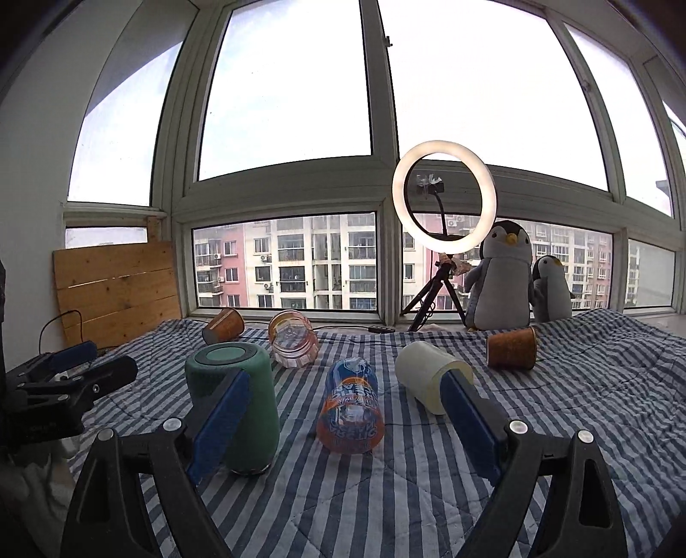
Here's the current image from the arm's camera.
What is the depth value of the surface at (394, 460)?
1: 12 centimeters
2: 22 centimeters
2

is the surface at (201, 367) more distant from the lens than the surface at (321, 430)
1: No
2: Yes
1

Between the surface at (270, 431) and the surface at (147, 244), what's closest to the camera?
1: the surface at (270, 431)
2: the surface at (147, 244)
1

nearer the camera? the surface at (528, 344) or the surface at (328, 330)
1: the surface at (528, 344)
2: the surface at (328, 330)
1

Work out how far the surface at (394, 460) is from the surface at (328, 330).
1: 31 centimeters
2: 49 centimeters
3: 20 centimeters
4: 76 centimeters
2

What distance separates the surface at (147, 244) from the surface at (528, 344)?
1: 63 centimeters
2: 154 centimeters
3: 99 centimeters
3

